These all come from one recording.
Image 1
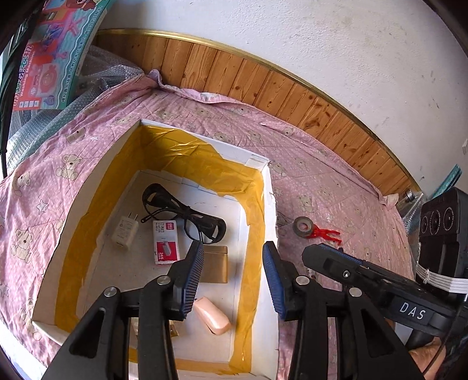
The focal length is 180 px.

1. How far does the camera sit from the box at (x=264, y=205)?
26.0 cm
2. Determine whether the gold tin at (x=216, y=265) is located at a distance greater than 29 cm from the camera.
No
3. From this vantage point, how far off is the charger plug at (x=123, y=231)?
22.9 cm
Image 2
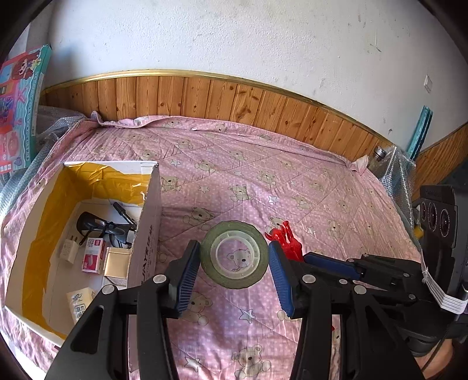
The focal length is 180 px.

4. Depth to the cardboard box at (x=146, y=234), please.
22.4 cm
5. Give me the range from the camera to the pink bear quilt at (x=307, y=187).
54.0 cm
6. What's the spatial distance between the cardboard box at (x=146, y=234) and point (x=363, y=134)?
92.1 cm
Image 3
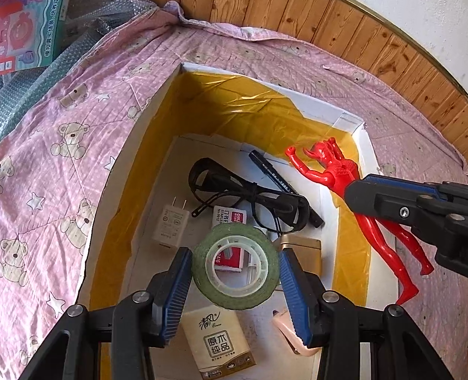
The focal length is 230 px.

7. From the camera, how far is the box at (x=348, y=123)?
24.4 cm
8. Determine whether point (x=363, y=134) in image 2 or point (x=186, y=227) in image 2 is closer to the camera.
Point (x=186, y=227) in image 2
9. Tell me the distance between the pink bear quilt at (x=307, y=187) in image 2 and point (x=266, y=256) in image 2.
47.9 cm
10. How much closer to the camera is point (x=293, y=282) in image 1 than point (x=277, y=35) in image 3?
39.7 cm
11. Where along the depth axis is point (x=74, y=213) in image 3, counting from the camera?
22.7 cm
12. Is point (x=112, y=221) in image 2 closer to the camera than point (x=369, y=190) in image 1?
Yes
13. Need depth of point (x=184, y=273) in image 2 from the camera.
8.5 cm
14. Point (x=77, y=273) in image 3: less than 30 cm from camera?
Yes
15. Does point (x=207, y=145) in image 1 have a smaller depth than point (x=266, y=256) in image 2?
No
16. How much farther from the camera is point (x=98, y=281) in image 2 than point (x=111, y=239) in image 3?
6.7 cm
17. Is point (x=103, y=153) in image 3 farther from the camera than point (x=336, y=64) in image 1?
No
